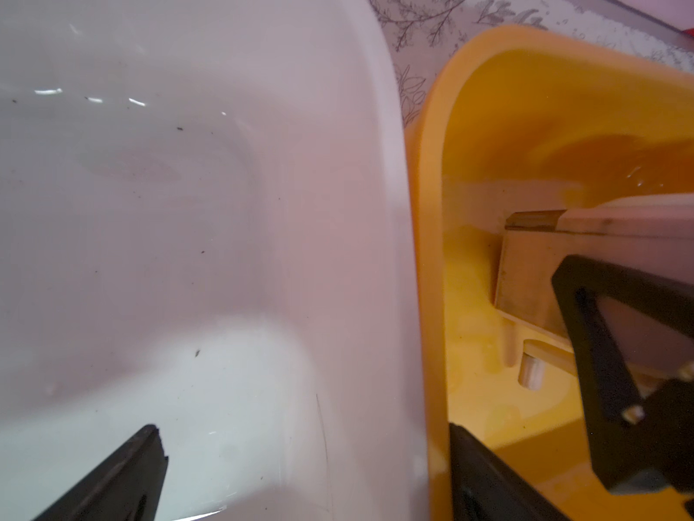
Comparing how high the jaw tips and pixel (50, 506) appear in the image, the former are higher.
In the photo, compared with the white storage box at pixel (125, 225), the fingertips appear lower.
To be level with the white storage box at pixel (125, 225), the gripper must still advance 4.9 centimetres.
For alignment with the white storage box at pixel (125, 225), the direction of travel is left.
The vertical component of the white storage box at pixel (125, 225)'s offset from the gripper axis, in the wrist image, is 4.9 centimetres up.
